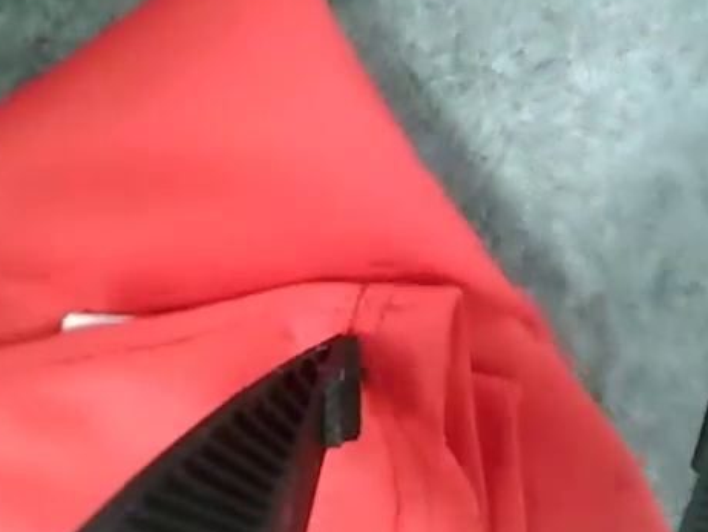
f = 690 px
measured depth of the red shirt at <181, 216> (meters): 0.134
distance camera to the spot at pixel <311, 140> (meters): 0.129
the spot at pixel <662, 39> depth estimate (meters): 0.131
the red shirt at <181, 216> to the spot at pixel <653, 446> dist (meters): 0.123
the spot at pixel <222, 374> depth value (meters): 0.142
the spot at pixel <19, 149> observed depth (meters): 0.132
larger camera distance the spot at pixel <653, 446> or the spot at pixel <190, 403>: spot at pixel <653, 446>
